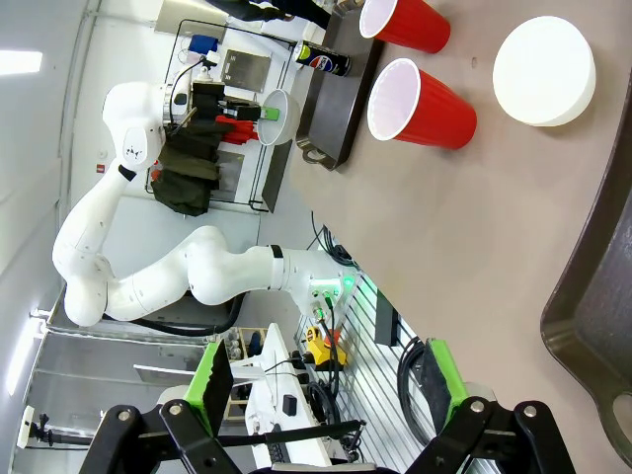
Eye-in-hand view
- Which is further into the scene, point x=238, y=76 or point x=129, y=421?
= point x=238, y=76
- Give the depth of point x=8, y=284 relative to the camera. Report lengths in cm. Digits only.
= 241
- Which object has the greater depth, point x=192, y=171 or point x=493, y=248?
= point x=192, y=171
- Which one is more distant from the lens: point x=403, y=179 or point x=76, y=171?
= point x=76, y=171
- If you stretched a string from point x=403, y=179 straight to point x=493, y=248, how long would it be? Report lengths in cm. Digits only.
= 20
- Q: distance between point x=8, y=284 and point x=76, y=171? Report lengths in cm. Digits only.
= 160
- From point x=192, y=171, how far is point x=129, y=421? Report lengths in cm. Digits only.
= 334
